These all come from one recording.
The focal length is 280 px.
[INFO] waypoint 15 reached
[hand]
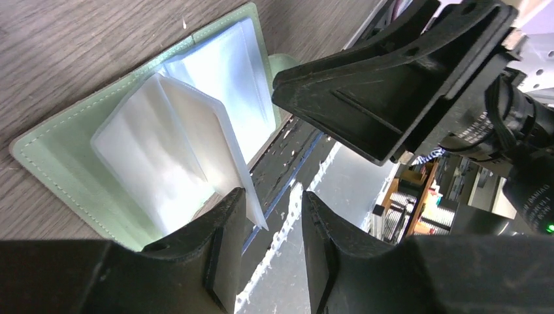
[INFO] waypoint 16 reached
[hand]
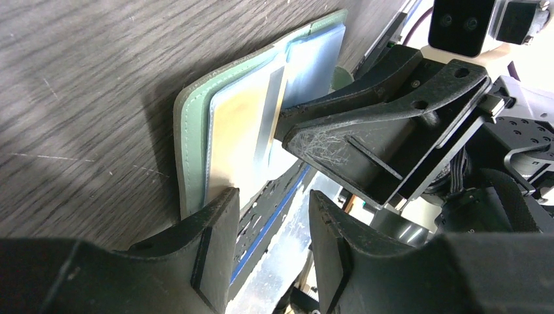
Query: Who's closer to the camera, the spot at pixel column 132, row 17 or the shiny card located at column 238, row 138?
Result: spot at pixel column 132, row 17
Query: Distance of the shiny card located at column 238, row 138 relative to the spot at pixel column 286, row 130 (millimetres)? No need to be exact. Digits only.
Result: 41
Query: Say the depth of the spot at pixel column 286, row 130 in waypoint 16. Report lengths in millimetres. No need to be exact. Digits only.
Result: 161
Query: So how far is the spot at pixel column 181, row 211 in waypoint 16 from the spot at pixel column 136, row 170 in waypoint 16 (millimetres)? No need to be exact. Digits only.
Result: 33
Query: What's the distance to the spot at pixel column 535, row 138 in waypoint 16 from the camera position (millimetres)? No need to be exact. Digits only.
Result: 236
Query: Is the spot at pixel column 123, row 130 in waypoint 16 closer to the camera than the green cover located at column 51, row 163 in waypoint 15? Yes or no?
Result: Yes.
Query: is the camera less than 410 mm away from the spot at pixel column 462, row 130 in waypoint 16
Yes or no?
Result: Yes.
